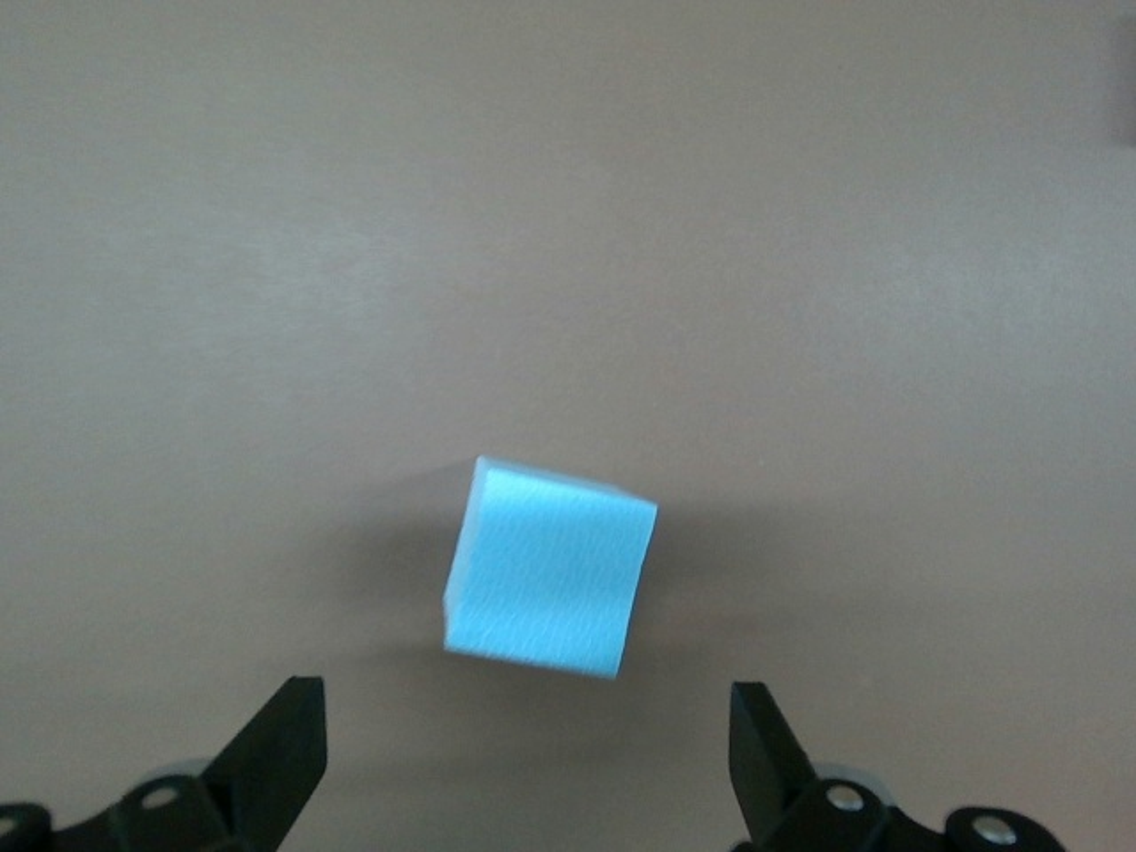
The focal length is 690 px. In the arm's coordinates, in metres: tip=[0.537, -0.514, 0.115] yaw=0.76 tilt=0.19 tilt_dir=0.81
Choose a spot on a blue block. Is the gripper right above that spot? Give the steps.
Blue block: pixel (547, 568)
Spot straight below the gripper: (510, 623)
Offset right in the picture ≈ 0.012 m
Offset up in the picture ≈ 0.017 m
Picture right, in the arm's axes = (cos(yaw), sin(yaw)) = (cos(0.76), sin(0.76)) = (0.725, 0.689)
Picture up, in the arm's axes = (-sin(yaw), cos(yaw)) = (-0.689, 0.725)
Move = offset right × picture right + offset up × picture up = 0.012 × (0.725, 0.689) + 0.017 × (-0.689, 0.725) = (-0.003, 0.021) m
Target = tip + move = (0.537, -0.514) + (-0.003, 0.021) = (0.534, -0.493) m
Length of the move = √((-0.003)² + 0.021²) = 0.021 m
Lined up (within 0.02 m)? 0.021 ≥ 0.02, so no
